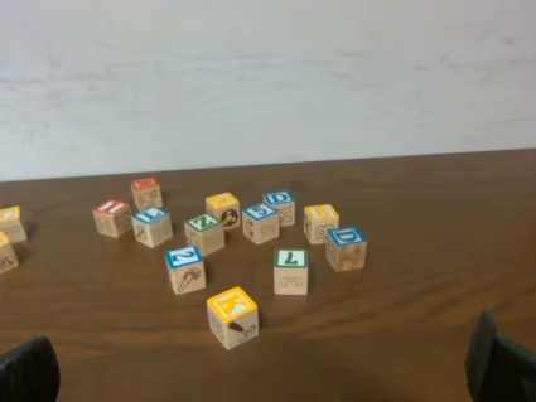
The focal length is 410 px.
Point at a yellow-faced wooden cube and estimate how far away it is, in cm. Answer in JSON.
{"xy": [322, 218], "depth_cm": 42.6}
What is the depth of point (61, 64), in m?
0.533
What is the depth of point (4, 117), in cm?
56.1
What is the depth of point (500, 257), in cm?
40.3
